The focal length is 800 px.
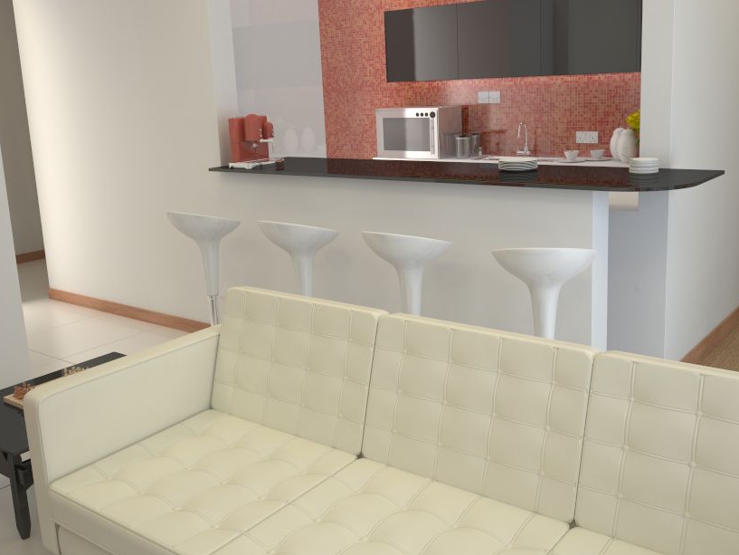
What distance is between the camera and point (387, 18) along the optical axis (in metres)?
7.45

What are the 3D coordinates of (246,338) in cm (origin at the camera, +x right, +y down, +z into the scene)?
(-49, 24, 318)

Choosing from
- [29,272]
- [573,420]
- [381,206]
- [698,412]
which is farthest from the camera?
[29,272]

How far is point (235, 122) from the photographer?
16.3ft

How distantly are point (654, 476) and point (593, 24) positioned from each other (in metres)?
4.90

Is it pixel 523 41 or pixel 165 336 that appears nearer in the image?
pixel 165 336

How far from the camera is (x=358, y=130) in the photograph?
8405 mm

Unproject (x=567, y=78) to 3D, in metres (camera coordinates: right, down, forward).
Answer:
(1.72, -1.72, 6.86)

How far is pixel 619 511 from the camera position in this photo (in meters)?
2.25

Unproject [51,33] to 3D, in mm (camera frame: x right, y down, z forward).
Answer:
(-2452, -1874, 6104)

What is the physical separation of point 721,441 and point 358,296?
283 cm

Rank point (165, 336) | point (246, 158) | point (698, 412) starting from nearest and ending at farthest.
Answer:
point (698, 412) < point (246, 158) < point (165, 336)

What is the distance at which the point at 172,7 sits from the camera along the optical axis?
519 cm

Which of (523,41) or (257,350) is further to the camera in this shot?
(523,41)

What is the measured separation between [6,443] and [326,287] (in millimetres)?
2170

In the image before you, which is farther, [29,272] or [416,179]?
[29,272]

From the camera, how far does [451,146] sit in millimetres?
7450

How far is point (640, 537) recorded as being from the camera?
86.8 inches

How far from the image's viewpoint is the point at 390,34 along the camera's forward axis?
7474mm

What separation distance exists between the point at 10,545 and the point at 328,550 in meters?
1.61

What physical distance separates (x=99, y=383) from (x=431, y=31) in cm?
528

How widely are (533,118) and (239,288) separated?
463 cm

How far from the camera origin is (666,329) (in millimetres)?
4279
